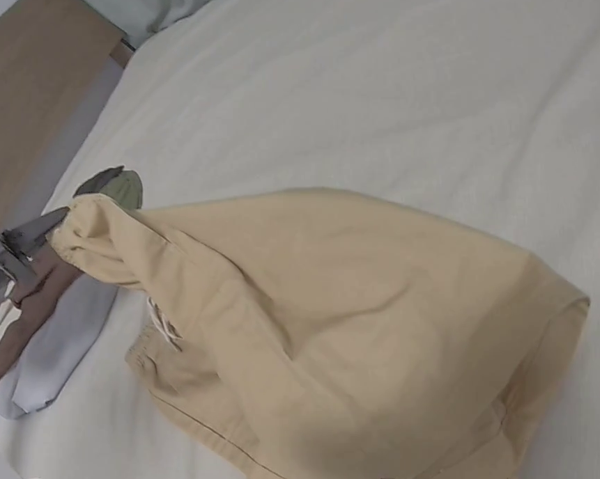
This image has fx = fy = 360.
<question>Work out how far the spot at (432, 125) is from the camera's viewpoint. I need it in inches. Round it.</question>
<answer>Around 14 inches.</answer>
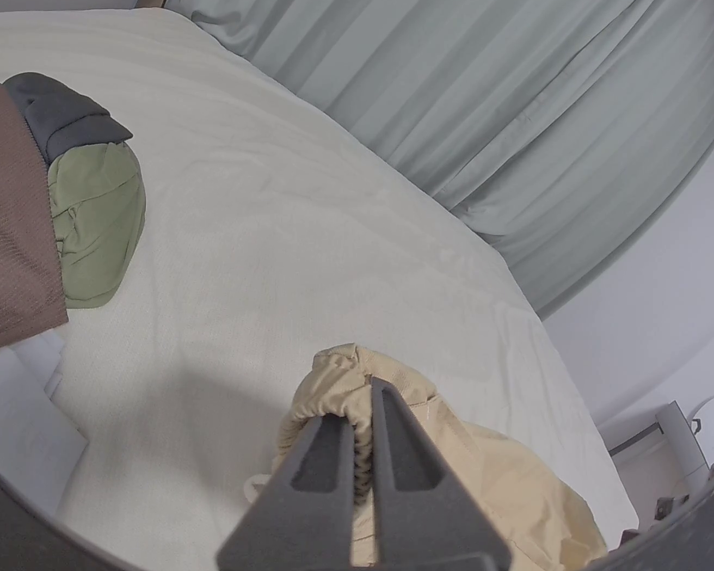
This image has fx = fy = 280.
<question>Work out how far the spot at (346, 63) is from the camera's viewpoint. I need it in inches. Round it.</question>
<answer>Around 33 inches.</answer>
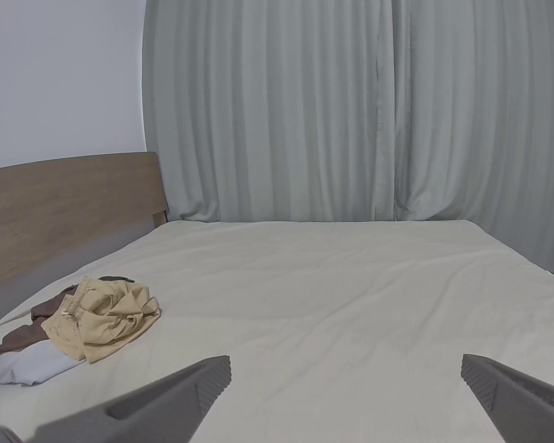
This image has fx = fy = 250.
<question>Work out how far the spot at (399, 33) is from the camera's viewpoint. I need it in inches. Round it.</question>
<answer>Around 41 inches.</answer>
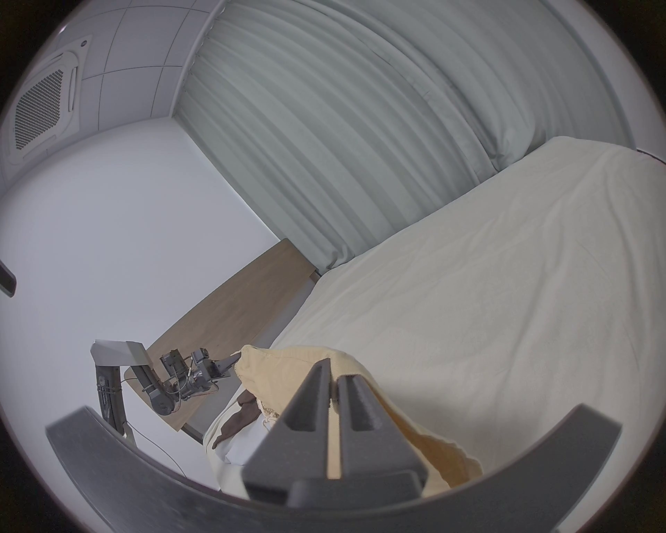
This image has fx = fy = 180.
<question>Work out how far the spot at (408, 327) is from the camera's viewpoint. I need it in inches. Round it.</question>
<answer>Around 17 inches.</answer>
